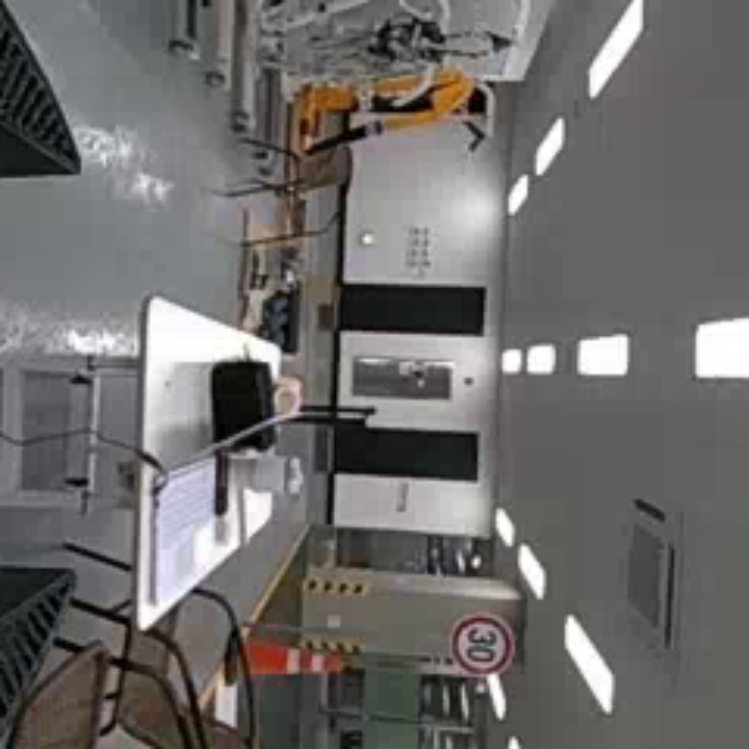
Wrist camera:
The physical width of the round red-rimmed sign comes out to 42 cm.
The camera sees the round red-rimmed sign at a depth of 472 cm.
